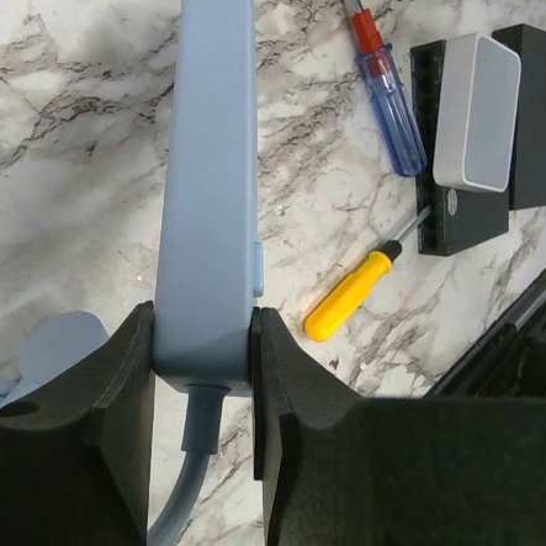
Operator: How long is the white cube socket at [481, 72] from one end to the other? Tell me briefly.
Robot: Estimated 4.2 inches.
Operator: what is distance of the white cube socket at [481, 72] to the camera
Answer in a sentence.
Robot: Its depth is about 13.0 inches.
